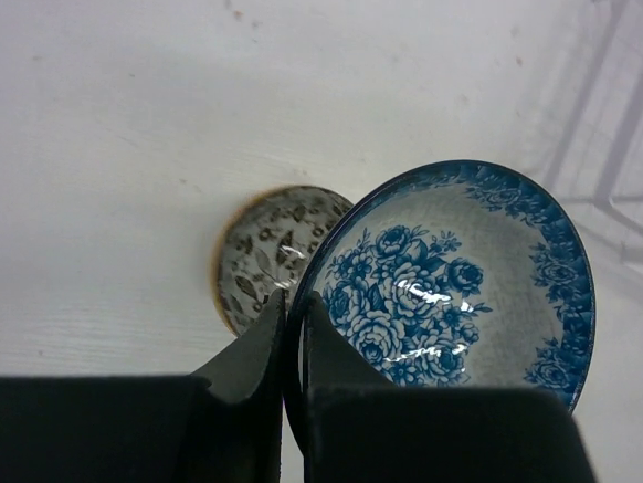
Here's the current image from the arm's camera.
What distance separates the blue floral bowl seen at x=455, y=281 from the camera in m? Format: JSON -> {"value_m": 0.178}
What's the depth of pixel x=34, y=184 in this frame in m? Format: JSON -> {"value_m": 0.295}
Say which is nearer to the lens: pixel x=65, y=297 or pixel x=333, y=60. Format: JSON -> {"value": "pixel x=65, y=297"}
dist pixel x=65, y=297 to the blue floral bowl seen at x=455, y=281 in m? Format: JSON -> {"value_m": 0.271}
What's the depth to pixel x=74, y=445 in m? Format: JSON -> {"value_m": 0.036}
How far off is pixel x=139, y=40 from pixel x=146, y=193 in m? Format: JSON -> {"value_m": 0.110}
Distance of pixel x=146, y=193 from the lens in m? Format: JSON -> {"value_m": 0.317}
